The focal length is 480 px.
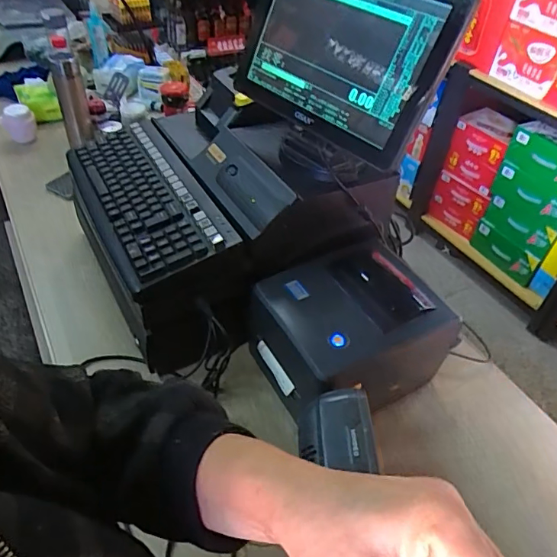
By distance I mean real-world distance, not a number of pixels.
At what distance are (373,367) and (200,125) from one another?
505mm

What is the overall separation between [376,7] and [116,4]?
1153 mm

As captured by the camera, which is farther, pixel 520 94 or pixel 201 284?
pixel 520 94

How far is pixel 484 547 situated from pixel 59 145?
1.216 meters

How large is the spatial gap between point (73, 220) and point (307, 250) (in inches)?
21.32

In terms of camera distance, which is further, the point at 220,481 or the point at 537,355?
the point at 537,355

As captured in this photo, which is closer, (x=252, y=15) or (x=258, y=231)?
(x=258, y=231)

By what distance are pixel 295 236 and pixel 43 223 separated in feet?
1.914

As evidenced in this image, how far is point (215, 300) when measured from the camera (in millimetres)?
647

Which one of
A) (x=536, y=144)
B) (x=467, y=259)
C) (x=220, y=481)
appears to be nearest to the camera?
(x=220, y=481)

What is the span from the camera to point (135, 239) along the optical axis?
655 millimetres

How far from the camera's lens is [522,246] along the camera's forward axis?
6.545 feet

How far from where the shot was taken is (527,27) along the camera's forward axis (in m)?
1.690

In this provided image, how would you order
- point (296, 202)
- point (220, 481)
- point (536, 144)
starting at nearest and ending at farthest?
point (220, 481)
point (296, 202)
point (536, 144)

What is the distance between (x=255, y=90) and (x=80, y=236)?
0.470 metres

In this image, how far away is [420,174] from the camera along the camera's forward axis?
2.359m

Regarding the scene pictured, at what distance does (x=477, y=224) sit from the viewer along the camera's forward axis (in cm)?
212.2

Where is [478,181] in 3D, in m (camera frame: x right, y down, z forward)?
(0.873, -0.421, 2.092)

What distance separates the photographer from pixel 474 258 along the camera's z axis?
221.2 cm

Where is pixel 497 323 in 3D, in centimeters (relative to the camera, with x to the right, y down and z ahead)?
(95.3, 19.7, 208.5)

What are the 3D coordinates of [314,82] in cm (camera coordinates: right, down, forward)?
(4.8, -25.9, 63.3)

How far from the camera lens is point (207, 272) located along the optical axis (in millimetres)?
637

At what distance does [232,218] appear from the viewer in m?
0.666
